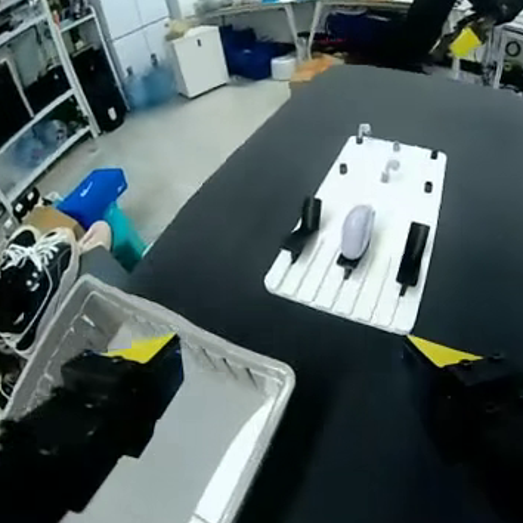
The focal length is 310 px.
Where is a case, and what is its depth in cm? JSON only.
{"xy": [358, 231], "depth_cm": 28.8}
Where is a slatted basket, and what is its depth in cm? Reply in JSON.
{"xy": [245, 373], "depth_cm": 22.2}
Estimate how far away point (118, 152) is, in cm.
224.8
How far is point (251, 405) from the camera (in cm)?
24.2
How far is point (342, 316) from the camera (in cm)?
29.2
